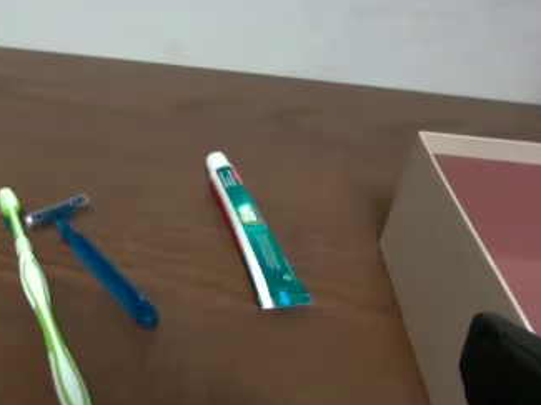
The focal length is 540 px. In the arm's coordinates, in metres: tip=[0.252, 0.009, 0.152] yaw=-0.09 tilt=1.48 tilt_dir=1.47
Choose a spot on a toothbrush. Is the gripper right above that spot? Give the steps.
Toothbrush: pixel (69, 385)
Spot straight below the gripper: below the picture
Gap right in the picture ≈ -0.044 m
Gap up in the picture ≈ 0.096 m
Picture right, in the arm's axes = (cos(yaw), sin(yaw)) = (cos(-0.09), sin(-0.09)) = (0.996, -0.090)
Picture up, in the arm's axes = (-sin(yaw), cos(yaw)) = (0.090, 0.996)
Move = gap right × picture right + gap up × picture up = -0.044 × (0.996, -0.090) + 0.096 × (0.090, 0.996) = (-0.035, 0.100) m
Target = tip + move = (0.252, 0.009) + (-0.035, 0.100) = (0.217, 0.109) m
Length of the move = √((-0.035)² + 0.100²) = 0.106 m
Lined up (within 0.02 m)? 0.106 ≥ 0.02, so no
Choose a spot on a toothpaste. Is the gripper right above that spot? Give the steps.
Toothpaste: pixel (277, 284)
Spot straight below the gripper: below the picture
Gap right in the picture ≈ 0.066 m
Gap up in the picture ≈ 0.173 m
Picture right, in the arm's axes = (cos(yaw), sin(yaw)) = (cos(-0.09), sin(-0.09)) = (0.996, -0.090)
Picture up, in the arm's axes = (-sin(yaw), cos(yaw)) = (0.090, 0.996)
Move = gap right × picture right + gap up × picture up = 0.066 × (0.996, -0.090) + 0.173 × (0.090, 0.996) = (0.081, 0.166) m
Target = tip + move = (0.252, 0.009) + (0.081, 0.166) = (0.333, 0.175) m
Length of the move = √(0.081² + 0.166²) = 0.185 m
Lined up (within 0.02 m)? 0.185 ≥ 0.02, so no
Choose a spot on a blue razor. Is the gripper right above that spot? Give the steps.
Blue razor: pixel (54, 215)
Spot straight below the gripper: below the picture
Gap right in the picture ≈ -0.080 m
Gap up in the picture ≈ 0.229 m
Picture right, in the arm's axes = (cos(yaw), sin(yaw)) = (cos(-0.09), sin(-0.09)) = (0.996, -0.090)
Picture up, in the arm's axes = (-sin(yaw), cos(yaw)) = (0.090, 0.996)
Move = gap right × picture right + gap up × picture up = -0.080 × (0.996, -0.090) + 0.229 × (0.090, 0.996) = (-0.059, 0.235) m
Target = tip + move = (0.252, 0.009) + (-0.059, 0.235) = (0.193, 0.244) m
Length of the move = √((-0.059)² + 0.235²) = 0.242 m
Lined up (within 0.02 m)? 0.242 ≥ 0.02, so no
